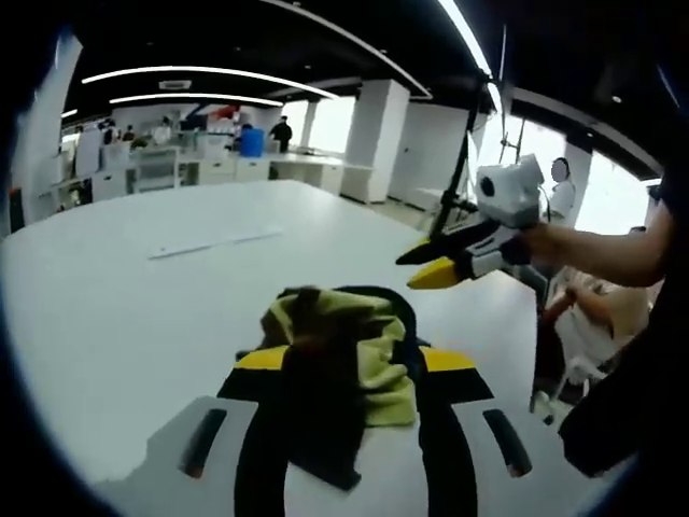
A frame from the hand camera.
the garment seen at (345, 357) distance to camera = 0.187 m
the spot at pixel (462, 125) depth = 3.842 m
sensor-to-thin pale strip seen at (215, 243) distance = 0.396 m
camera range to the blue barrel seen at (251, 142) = 2.183 m
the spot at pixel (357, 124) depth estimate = 4.073 m
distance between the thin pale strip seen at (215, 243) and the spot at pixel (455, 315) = 0.465 m
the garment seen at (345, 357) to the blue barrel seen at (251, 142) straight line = 2.663 m
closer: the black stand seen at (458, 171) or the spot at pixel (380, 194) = The black stand seen at (458, 171)
